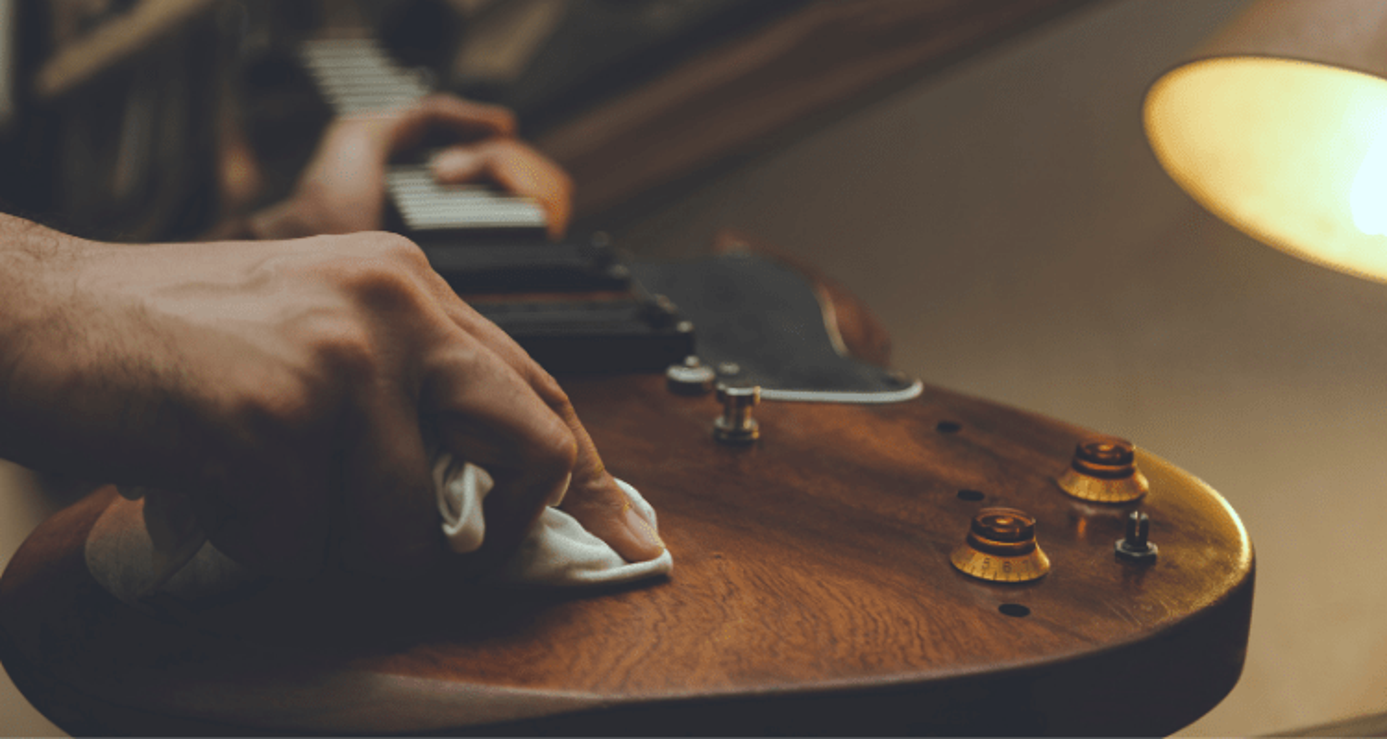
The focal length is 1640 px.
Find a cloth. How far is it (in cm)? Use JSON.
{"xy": [463, 525], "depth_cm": 40.0}
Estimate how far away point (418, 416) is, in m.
0.404
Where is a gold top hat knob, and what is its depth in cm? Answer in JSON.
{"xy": [1001, 547], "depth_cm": 43.6}
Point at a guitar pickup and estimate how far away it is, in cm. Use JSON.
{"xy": [596, 333], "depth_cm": 58.9}
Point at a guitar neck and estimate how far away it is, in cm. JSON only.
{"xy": [415, 183], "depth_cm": 83.1}
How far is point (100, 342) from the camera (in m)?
0.390
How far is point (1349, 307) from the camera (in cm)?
77.0
